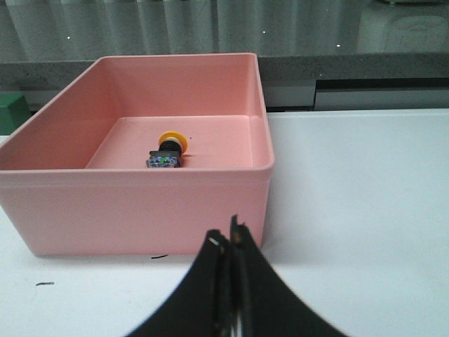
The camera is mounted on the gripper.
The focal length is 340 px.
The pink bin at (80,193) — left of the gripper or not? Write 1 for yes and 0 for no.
1

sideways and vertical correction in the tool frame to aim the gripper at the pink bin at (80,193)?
0.118 meters to the left / 0.052 meters down

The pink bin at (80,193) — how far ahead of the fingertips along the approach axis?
0.154 meters

